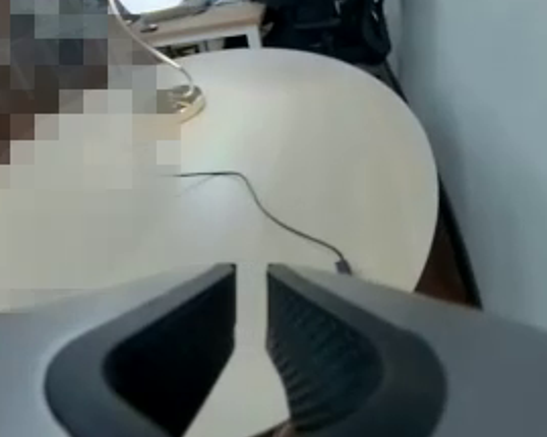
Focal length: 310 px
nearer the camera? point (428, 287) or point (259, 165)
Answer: point (259, 165)
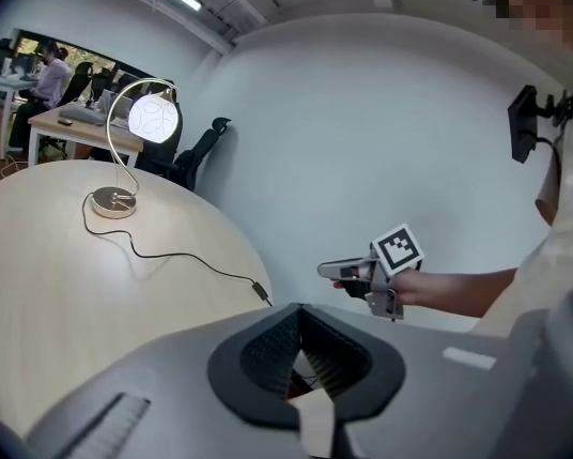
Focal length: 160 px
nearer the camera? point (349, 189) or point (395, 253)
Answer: point (395, 253)
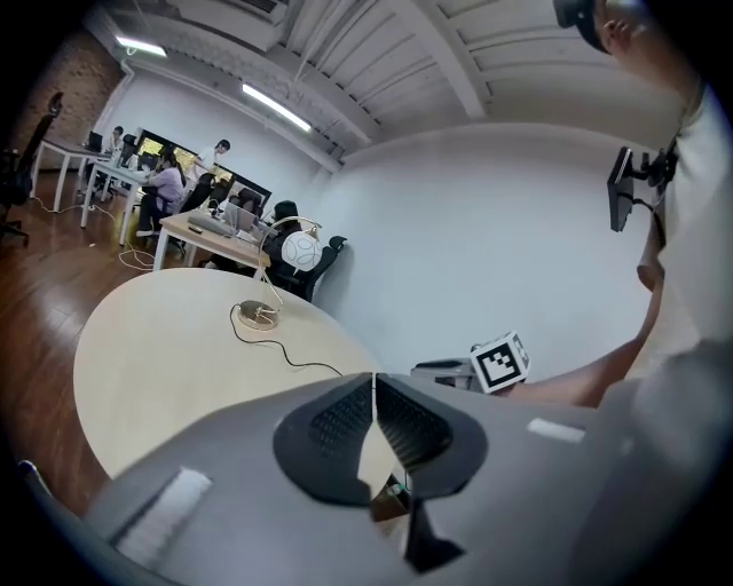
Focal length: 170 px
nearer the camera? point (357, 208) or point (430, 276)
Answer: point (430, 276)
